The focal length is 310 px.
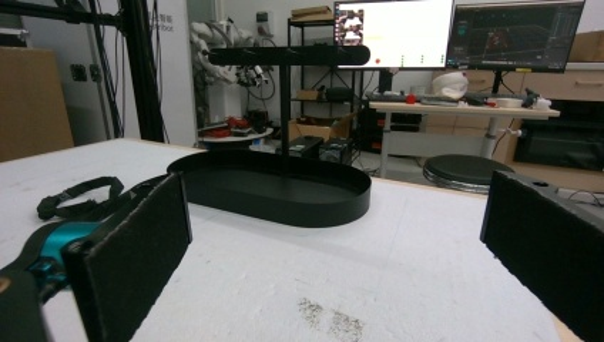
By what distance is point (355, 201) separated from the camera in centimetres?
34.9

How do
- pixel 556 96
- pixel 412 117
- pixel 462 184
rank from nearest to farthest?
pixel 462 184, pixel 556 96, pixel 412 117

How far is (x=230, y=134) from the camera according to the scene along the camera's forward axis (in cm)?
298.7

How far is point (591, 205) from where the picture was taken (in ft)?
6.27

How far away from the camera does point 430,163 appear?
120.1 cm

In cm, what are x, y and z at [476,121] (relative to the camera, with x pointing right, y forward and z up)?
(128.7, 226.7, 35.8)

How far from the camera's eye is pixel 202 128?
2823 mm

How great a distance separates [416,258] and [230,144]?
270.4 cm

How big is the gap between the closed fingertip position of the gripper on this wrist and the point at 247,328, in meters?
0.15

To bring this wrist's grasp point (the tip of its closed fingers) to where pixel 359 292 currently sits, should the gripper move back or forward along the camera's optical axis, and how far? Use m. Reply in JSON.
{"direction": "forward", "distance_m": 0.134}

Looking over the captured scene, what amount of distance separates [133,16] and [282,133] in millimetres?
1139

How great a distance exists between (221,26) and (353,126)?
5.060 feet

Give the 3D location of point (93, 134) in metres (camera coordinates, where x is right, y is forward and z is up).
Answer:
(-1.301, 1.920, 0.224)

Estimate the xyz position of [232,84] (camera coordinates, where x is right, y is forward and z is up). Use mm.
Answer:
(-703, 3166, 877)

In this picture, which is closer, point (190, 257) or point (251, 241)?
point (190, 257)

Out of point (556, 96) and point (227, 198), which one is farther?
point (556, 96)

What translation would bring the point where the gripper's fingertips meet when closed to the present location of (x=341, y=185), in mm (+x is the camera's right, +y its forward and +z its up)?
(50, 350, -17)

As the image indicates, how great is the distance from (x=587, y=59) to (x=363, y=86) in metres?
1.72

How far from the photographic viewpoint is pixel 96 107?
1846 millimetres

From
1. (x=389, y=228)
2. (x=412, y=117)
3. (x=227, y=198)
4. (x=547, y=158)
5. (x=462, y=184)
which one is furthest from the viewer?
(x=412, y=117)

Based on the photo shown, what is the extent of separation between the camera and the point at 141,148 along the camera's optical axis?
25.60 inches

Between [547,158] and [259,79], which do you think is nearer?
[547,158]

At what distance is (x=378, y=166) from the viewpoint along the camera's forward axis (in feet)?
9.05

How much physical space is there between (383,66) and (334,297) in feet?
5.50

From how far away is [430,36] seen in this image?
160.9 centimetres

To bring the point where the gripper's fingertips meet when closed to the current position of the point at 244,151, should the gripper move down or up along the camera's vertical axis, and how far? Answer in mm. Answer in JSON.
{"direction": "up", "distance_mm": 38}

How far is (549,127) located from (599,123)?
0.882 feet
